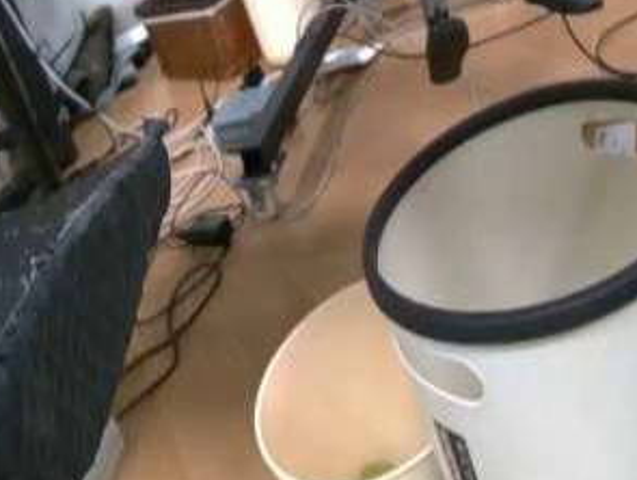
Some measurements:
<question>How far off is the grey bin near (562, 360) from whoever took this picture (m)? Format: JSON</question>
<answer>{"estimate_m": 0.34}</answer>
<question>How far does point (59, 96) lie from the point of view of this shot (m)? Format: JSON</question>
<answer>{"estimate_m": 2.38}</answer>
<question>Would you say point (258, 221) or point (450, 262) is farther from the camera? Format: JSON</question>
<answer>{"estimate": "point (258, 221)"}</answer>
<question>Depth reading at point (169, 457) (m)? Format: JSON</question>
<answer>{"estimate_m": 1.12}</answer>
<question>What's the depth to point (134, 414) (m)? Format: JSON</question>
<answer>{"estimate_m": 1.23}</answer>
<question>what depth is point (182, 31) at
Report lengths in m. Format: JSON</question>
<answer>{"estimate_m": 2.24}</answer>
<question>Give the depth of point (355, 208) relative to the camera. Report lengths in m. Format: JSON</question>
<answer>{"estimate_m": 1.40}</answer>
